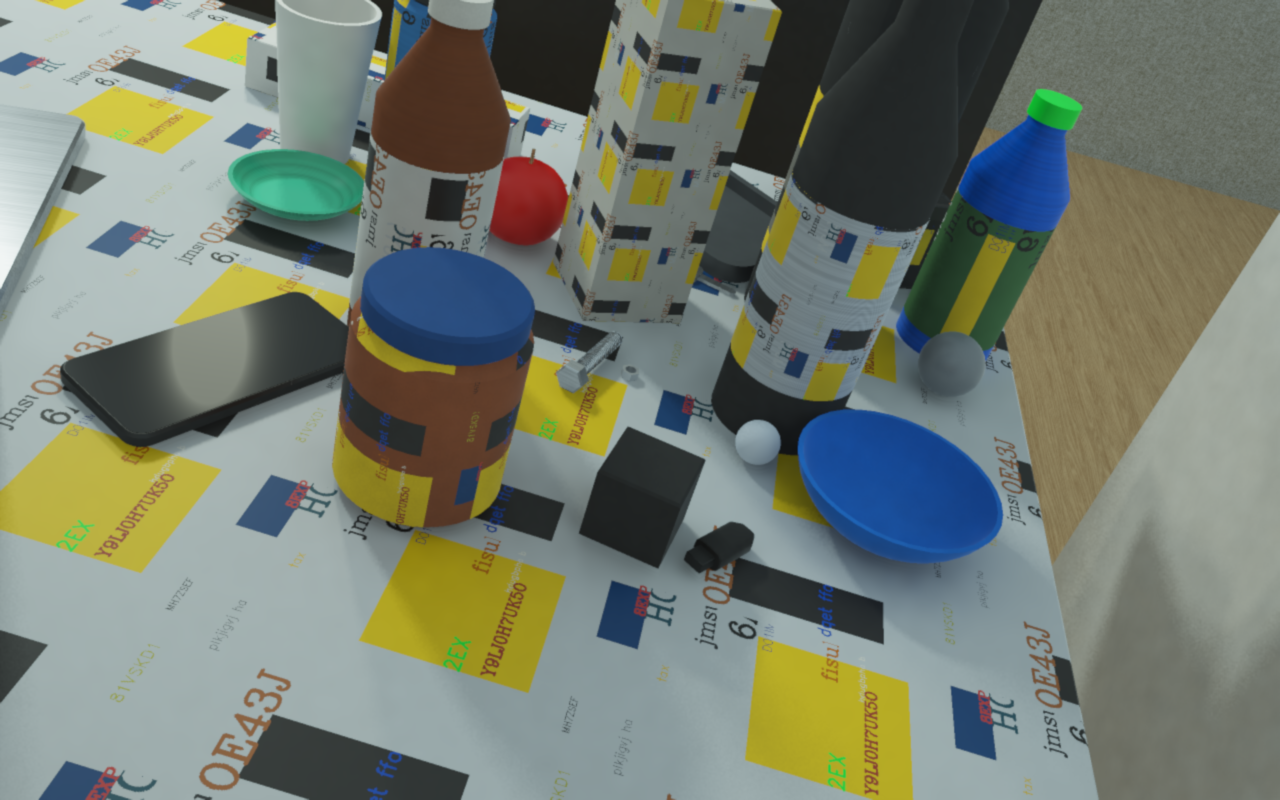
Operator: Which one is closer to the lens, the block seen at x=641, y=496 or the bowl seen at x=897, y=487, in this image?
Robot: the block
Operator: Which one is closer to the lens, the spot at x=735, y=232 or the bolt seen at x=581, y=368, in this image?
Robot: the bolt seen at x=581, y=368
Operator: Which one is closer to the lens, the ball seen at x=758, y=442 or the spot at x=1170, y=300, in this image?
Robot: the ball seen at x=758, y=442
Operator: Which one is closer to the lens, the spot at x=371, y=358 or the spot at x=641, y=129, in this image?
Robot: the spot at x=371, y=358
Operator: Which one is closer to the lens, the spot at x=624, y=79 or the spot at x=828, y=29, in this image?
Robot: the spot at x=624, y=79
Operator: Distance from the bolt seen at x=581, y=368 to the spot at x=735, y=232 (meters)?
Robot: around 0.266 meters
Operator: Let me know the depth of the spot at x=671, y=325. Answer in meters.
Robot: around 0.740 meters
